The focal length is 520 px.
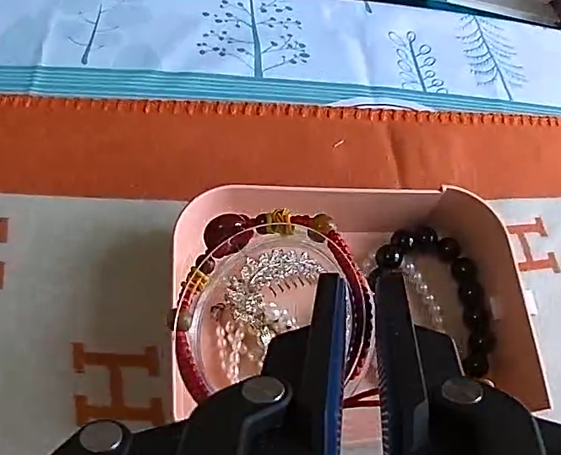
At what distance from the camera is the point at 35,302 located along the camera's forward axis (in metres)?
0.26

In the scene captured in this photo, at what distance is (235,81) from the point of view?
14.00 inches

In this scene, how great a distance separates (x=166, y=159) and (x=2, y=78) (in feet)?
0.47

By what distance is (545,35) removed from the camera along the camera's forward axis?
45.2 cm

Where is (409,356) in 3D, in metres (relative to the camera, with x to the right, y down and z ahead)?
(0.022, 0.024, 0.090)

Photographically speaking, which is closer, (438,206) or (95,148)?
(438,206)

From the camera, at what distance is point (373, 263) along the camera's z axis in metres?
0.29

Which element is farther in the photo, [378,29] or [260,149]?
[378,29]

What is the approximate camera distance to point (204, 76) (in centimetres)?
35.2

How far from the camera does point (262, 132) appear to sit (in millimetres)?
336

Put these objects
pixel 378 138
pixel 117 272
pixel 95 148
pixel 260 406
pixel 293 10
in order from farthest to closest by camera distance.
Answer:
pixel 293 10
pixel 378 138
pixel 95 148
pixel 117 272
pixel 260 406

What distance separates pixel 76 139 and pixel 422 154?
232 millimetres

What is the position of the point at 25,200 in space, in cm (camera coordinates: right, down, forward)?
(-15.4, -1.2, 28.7)

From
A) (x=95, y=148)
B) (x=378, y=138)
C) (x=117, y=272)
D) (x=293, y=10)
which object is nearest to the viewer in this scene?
(x=117, y=272)

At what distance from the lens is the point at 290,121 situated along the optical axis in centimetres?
34.4

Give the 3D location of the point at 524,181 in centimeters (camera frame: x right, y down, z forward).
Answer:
(17.8, -3.1, 35.0)

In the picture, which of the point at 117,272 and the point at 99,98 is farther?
the point at 99,98

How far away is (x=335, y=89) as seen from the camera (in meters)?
0.37

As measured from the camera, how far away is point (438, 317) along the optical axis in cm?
28.3

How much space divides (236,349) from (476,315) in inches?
5.42

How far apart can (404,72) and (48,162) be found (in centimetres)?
27.0

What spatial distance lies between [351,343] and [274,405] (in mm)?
48

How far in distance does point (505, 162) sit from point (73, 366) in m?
0.32
